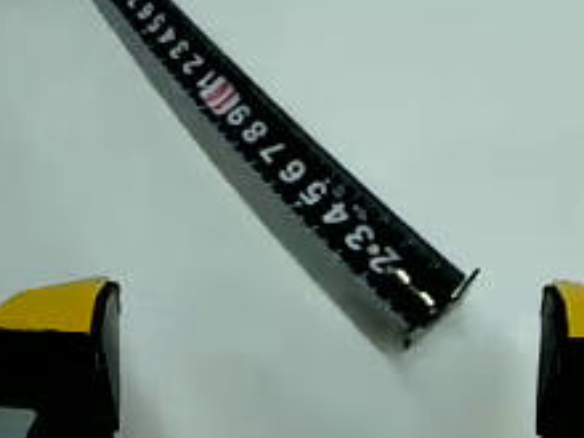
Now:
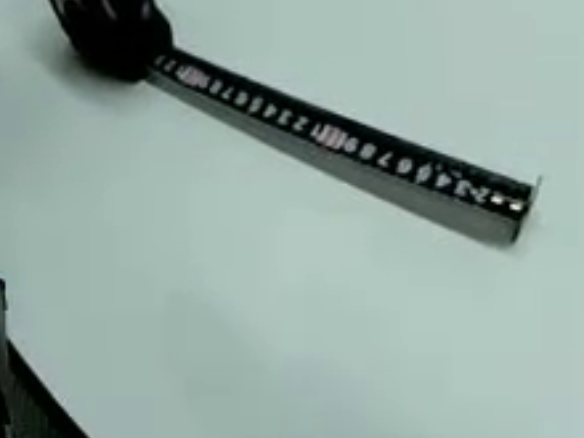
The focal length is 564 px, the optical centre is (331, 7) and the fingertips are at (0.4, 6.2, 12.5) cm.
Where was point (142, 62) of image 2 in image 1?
out of view
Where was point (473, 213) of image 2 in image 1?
[358, 285]
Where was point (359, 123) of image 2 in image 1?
[259, 89]
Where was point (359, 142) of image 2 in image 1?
[250, 114]
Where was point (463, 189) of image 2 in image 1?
[359, 240]
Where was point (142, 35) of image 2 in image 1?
out of view
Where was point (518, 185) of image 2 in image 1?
[443, 265]
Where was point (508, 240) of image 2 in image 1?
[400, 342]
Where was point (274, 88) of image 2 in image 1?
[182, 11]
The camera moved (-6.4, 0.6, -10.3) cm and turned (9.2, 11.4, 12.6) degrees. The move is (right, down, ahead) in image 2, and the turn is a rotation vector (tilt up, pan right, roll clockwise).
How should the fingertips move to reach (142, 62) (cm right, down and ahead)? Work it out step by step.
Same point in image 1: out of view, so can't triangulate
Estimated depth ≈ 32.8 cm
Right of the camera ≈ -11.5 cm
Down from the camera ≈ 3.3 cm
Offset = (right, down, depth) - fingertips = (-11.5, 3.3, 32.8) - (0.4, 6.2, 12.5) = (-11.9, -2.9, 20.3) cm
Between the fingers? no
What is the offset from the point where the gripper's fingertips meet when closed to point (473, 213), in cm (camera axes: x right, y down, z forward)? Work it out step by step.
Same point in image 1: (358, 285)
Lens distortion: large, but it has little effect on this depth
Without the rotation = (358, 285) rotated by (-9.2, -11.4, -12.6) degrees = (320, 406)
Shift in y = 406 - 213 = 193 px
Pixels from centre = 406 - 7 = 399 px
Depth = (focal length × move down - pixels from centre × move ahead) / shift = (564 × 0.6 - 399 × (-10.3)) / 193 = (338.4 - (-4109.7)) / 193 = 4448.1 / 193 = 23.0 cm
Right of the camera ≈ 6.2 cm
Down from the camera ≈ 9.0 cm
Offset = (right, down, depth) - fingertips = (6.2, 9.0, 23.0) - (0.4, 6.2, 12.5) = (5.8, 2.8, 10.5) cm
Between the fingers? no
